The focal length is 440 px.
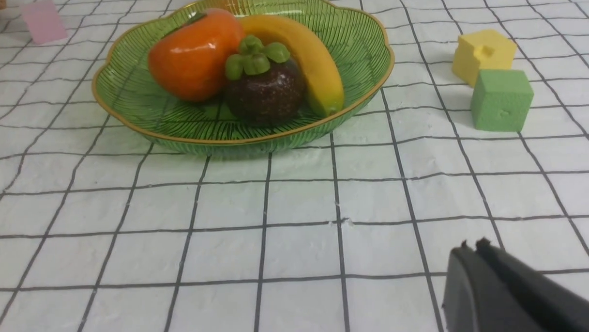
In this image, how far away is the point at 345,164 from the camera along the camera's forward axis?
0.324 m

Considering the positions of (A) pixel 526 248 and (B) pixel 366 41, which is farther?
(B) pixel 366 41

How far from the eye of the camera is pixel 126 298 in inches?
10.01

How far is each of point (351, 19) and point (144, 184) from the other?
0.742 ft

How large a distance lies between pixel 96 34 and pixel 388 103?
36.1 centimetres

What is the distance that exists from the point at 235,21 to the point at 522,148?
0.806ft

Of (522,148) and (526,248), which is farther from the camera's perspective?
(522,148)

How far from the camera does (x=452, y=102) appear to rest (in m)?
0.372

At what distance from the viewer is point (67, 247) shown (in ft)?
0.939

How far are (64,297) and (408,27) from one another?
41.1cm

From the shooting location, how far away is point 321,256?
264mm

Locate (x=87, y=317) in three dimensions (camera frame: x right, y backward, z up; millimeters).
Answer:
(-115, -247, -85)

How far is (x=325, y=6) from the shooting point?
418 mm

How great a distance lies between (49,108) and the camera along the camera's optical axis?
1.350 feet

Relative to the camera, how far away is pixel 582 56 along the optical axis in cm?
41.1

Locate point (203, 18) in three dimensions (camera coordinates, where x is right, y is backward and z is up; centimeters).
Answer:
(-7.3, -36.2, 11.9)

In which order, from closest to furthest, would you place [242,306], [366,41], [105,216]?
[242,306]
[105,216]
[366,41]

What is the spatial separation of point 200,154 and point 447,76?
0.233 meters

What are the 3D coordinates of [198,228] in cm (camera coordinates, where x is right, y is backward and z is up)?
(-6.3, -29.0, -4.1)

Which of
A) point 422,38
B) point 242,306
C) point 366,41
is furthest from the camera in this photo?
point 422,38

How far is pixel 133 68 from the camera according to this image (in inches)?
15.49

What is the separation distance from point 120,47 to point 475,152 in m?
0.301
